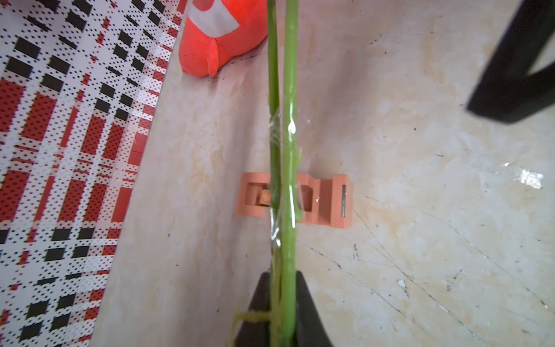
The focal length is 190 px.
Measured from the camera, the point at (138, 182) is 38.6 centimeters away.
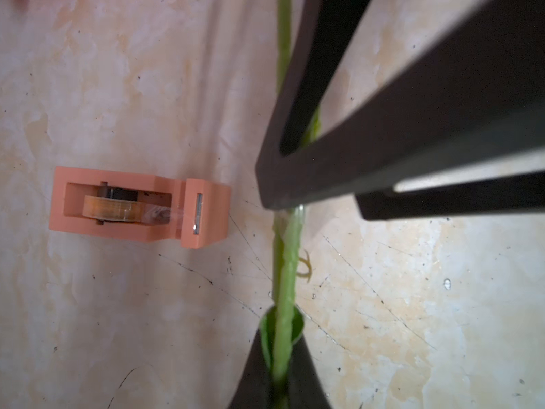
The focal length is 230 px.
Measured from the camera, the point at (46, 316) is 22.9 centimeters away.
